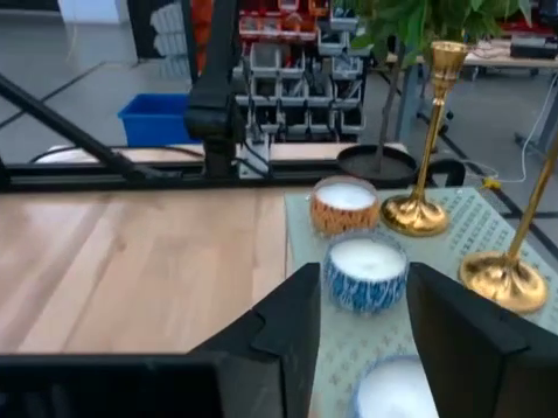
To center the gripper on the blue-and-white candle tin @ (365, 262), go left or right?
right
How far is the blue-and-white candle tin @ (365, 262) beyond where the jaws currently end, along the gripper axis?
around 140mm
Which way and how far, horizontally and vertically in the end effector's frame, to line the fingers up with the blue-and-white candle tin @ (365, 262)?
18mm to the right; 71mm down
